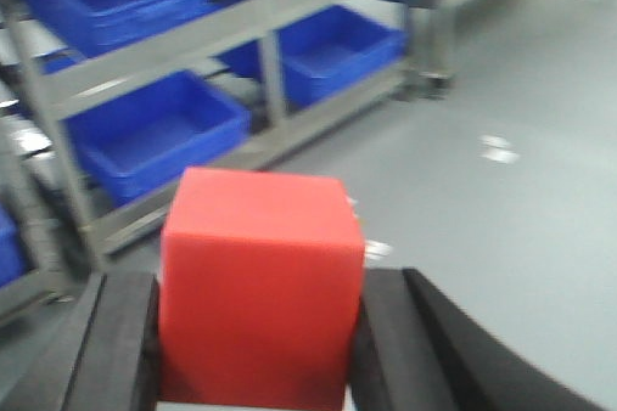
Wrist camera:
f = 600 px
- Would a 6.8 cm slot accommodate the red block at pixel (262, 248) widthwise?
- yes
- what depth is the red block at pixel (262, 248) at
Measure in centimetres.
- around 9.9 cm
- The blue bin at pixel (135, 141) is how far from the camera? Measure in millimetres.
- around 1789 mm
